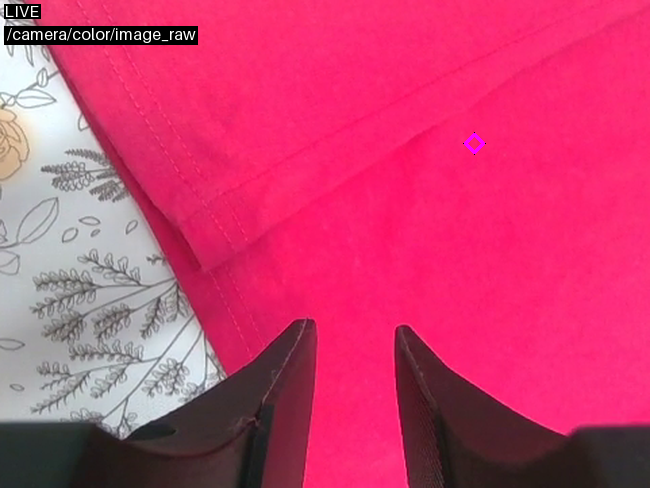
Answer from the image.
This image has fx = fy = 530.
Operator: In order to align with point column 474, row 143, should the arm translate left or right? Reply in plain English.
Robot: The answer is right.
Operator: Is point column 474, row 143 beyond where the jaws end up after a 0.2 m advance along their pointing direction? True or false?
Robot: False
